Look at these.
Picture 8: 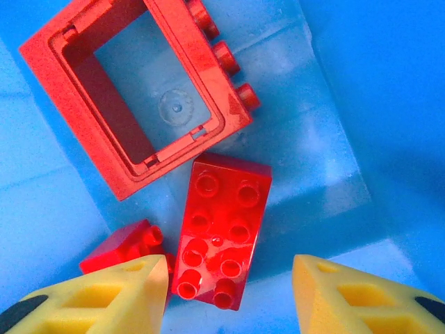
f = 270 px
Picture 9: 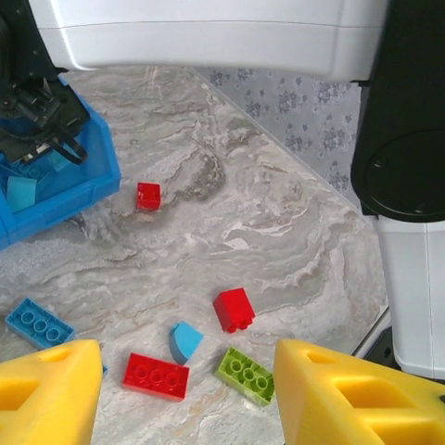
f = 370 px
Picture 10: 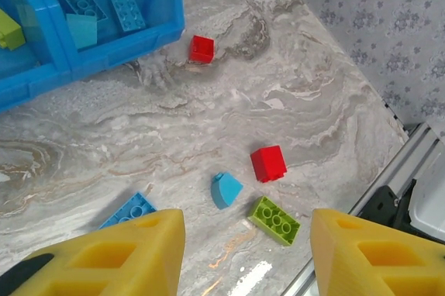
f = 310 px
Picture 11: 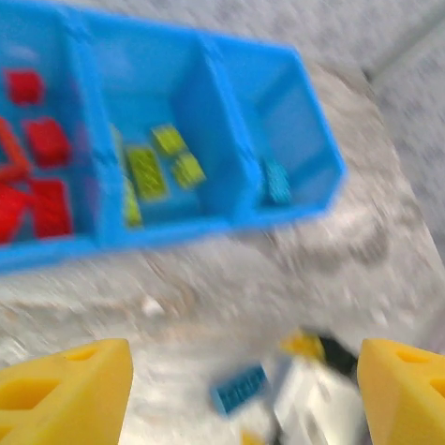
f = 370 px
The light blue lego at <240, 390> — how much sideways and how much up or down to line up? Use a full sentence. In the plane normal to the approach direction, the tool must move to align with the light blue lego at <240, 390> by 0.3 centimetres to the left and 27.0 centimetres down.
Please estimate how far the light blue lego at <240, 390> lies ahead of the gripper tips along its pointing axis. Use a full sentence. Along where the gripper points, the separation between its tips and the light blue lego at <240, 390> is 21.4 centimetres.
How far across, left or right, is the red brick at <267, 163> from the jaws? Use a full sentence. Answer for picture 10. Measured left/right from the fingertips, the red brick at <267, 163> sits 2.8 centimetres to the right.
